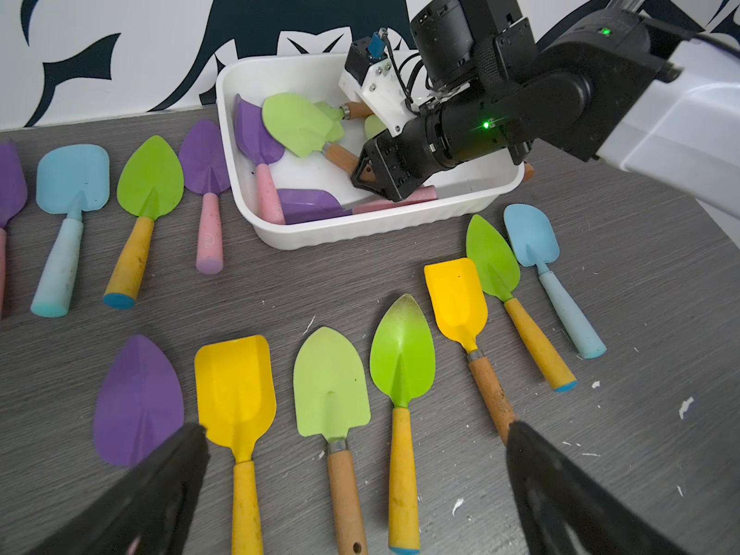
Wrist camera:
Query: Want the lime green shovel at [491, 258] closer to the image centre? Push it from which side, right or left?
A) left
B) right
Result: B
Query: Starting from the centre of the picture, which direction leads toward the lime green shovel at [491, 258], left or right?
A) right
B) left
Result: A
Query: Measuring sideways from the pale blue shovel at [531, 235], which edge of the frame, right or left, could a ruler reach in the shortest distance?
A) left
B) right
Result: B
